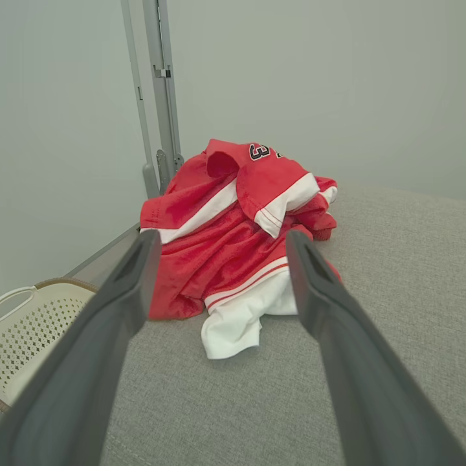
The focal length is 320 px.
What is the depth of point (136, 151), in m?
0.903
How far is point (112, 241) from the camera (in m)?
0.899
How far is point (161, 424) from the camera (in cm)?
23.5
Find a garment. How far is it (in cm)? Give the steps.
Location: (243, 196)
Endpoints: (189, 316), (275, 151)
Size in the image = √((275 − 189)² + (316 − 151)²) = 186 px
Actual size ≈ 19.2 cm
Distance = focal length × actual size / size in the image = 320 × 19.2 / 186 = 33.0 cm
